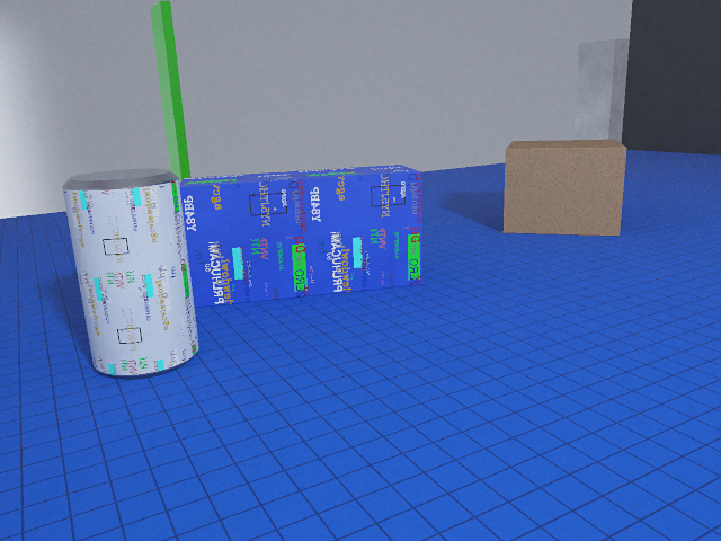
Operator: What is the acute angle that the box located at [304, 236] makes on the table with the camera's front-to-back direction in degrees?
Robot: Around 79°
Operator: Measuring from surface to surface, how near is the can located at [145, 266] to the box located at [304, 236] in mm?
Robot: Around 68 mm
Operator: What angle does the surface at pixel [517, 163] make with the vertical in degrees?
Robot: Around 0°
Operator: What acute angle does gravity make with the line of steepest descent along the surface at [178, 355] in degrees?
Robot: Around 0°
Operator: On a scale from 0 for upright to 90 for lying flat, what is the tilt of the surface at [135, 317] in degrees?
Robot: Around 0°
